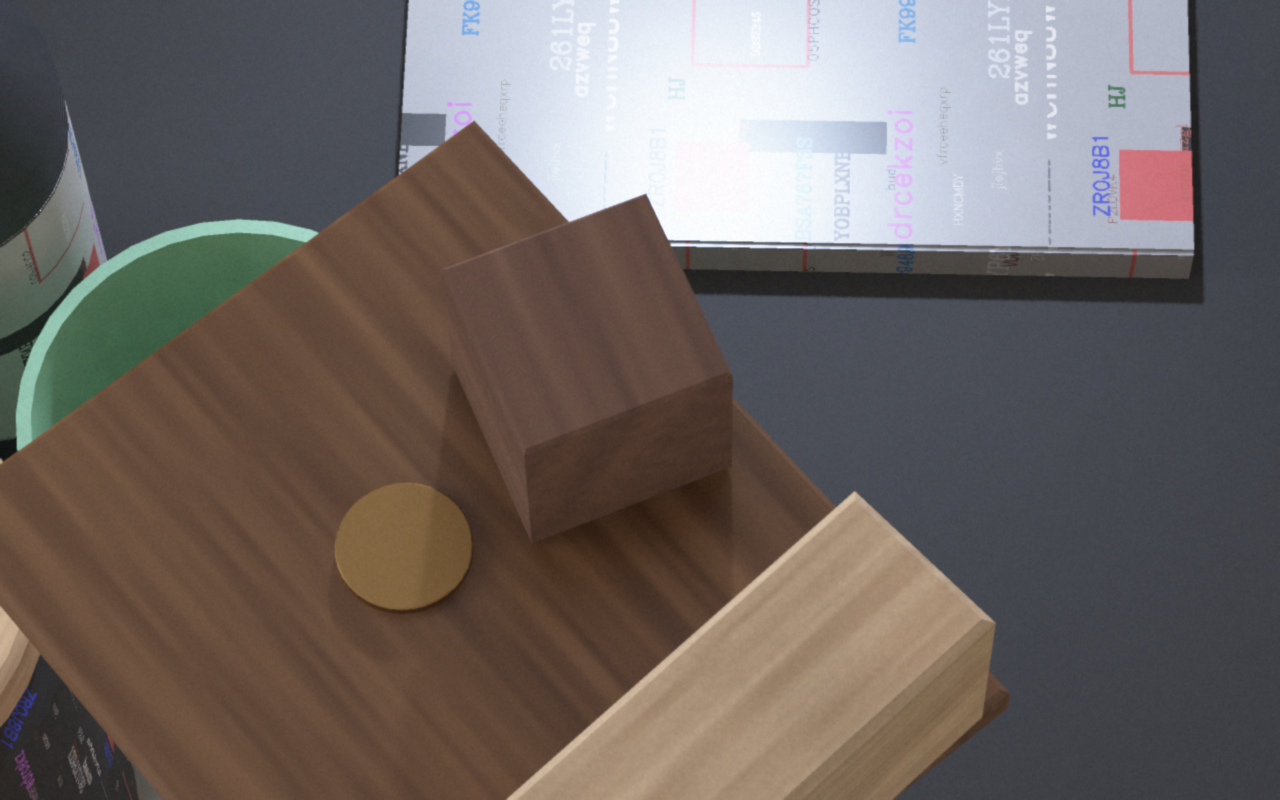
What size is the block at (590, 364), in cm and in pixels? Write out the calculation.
True size ≈ 4.4 cm
Endpoints: (540, 233), (642, 500)
Size in pixels = sqrt((642 - 540)^2 + (500 - 233)^2) = 286 px
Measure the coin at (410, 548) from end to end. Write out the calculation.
True size ≈ 2.0 cm
Endpoints: (335, 548), (472, 548)
Size in pixels = 472 - 335 = 137 px
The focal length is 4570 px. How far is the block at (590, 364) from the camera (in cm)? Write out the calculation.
Depth = focal length * true size / size in pixels = 4570 * 4.4 / 286 = 70.3 cm
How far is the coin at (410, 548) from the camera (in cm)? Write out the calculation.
Depth = focal length * true size / size in pixels = 4570 * 2.0 / 137 = 66.7 cm
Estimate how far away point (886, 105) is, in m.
1.029
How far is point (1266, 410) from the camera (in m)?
1.009
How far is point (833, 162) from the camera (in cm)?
102.3
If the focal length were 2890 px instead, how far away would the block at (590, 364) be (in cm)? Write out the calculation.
Depth = focal length * true size / size in pixels = 2890 * 4.4 / 286 = 44.5 cm
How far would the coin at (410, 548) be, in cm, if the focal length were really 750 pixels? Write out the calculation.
Depth = focal length * true size / size in pixels = 750 * 2.0 / 137 = 10.9 cm
